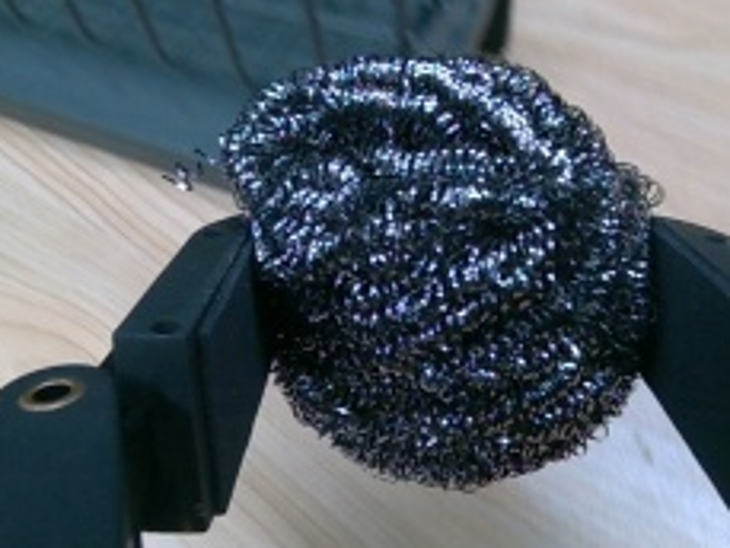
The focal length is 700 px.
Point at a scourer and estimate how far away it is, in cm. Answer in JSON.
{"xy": [444, 205], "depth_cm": 8.7}
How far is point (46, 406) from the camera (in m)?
0.065
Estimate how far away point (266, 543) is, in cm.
16.8
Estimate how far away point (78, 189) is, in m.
0.234
